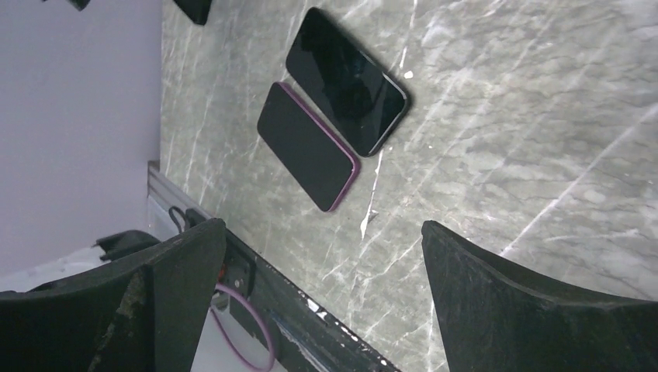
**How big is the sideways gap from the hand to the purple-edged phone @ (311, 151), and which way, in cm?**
Left: 1.9 cm.

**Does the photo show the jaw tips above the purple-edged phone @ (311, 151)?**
No.

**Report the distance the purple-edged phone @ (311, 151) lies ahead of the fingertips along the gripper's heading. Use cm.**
~16.6 cm.

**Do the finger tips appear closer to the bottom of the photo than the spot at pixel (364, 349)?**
No.

